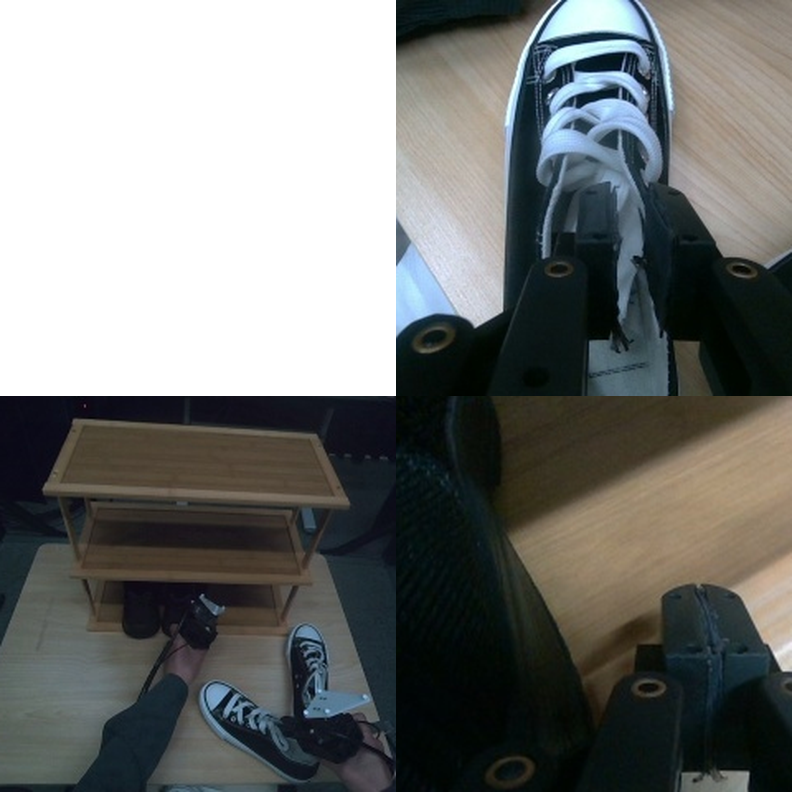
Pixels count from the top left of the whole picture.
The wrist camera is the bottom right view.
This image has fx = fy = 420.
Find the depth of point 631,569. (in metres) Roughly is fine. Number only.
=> 0.14
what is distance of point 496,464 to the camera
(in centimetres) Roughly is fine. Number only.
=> 16
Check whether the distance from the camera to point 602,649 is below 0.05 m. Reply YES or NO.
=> NO
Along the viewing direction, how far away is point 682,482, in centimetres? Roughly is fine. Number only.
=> 15
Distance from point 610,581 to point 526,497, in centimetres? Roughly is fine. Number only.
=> 5
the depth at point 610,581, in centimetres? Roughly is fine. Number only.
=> 14
